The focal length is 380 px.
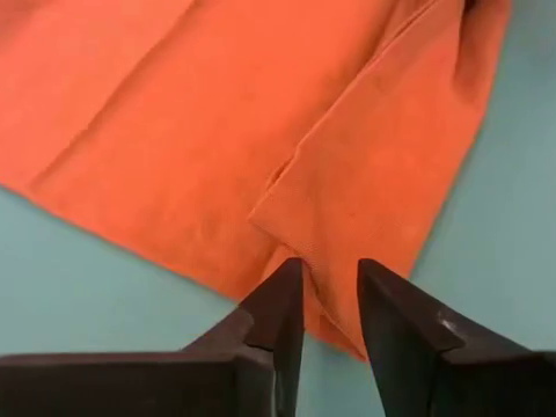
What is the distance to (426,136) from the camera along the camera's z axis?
0.18 meters

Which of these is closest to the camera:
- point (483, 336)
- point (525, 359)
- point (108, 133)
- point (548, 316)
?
point (525, 359)

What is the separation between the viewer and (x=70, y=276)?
16.4 cm

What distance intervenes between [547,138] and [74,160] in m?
0.23

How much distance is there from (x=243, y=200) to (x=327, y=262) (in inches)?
1.92

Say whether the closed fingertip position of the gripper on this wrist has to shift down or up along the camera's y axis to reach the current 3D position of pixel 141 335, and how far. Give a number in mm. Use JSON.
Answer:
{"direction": "down", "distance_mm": 30}

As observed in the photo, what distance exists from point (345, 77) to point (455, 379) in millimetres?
183

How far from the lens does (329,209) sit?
16.3cm

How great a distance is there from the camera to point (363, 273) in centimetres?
9.6

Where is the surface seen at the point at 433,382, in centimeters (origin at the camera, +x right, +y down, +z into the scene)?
(2.6, 2.9, 6.0)

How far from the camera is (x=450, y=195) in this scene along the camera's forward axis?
0.558ft

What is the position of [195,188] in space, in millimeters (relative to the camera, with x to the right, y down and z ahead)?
(-38, -9, 177)

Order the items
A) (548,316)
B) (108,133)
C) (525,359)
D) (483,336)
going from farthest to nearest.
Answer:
(108,133) → (548,316) → (483,336) → (525,359)

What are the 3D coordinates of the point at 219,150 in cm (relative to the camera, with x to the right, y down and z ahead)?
(-2.9, -2.9, 18.7)

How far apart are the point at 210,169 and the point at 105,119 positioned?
6.2 cm

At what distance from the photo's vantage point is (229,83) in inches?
8.10

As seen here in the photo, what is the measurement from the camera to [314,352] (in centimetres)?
14.1

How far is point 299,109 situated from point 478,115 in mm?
93

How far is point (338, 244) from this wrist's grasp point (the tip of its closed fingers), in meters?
0.05

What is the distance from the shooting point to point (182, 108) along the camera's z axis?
0.20 metres

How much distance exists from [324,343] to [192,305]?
0.06 m

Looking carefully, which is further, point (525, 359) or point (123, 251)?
point (123, 251)

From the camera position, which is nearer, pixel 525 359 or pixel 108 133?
pixel 525 359

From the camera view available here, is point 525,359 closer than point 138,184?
Yes

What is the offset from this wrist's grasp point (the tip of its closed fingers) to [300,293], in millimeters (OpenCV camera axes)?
(-10, 1, -17)

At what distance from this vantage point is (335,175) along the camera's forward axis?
16.9cm

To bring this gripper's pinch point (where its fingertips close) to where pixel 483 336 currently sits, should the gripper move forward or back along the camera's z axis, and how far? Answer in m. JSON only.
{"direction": "back", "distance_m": 0.047}
